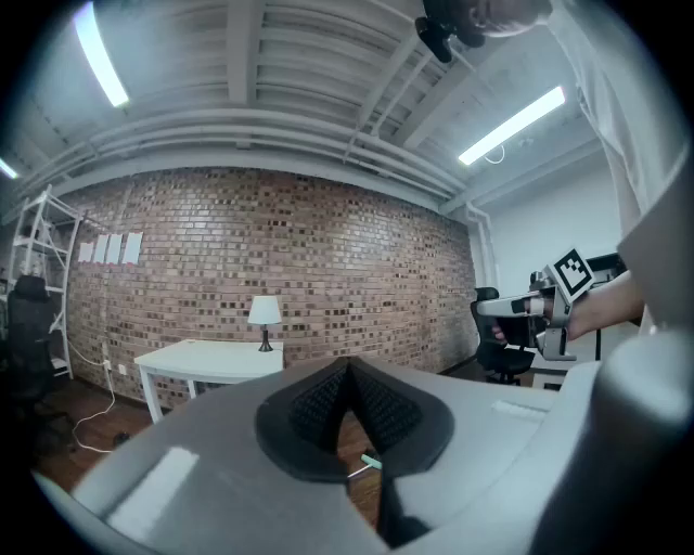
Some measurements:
Please report the distance between the lens and the point at (460, 152). (Unit: m) Answer: 1.79
Checking: how far is the point at (398, 339) from my camera right now? (Unit: m) Answer: 1.67
What's the straight distance from the point at (300, 126) over to the point at (335, 145)? (Unit: m) Answer: 0.46
Who's closer to the camera, the point at (335, 145) or the point at (400, 181)? Answer: point at (335, 145)
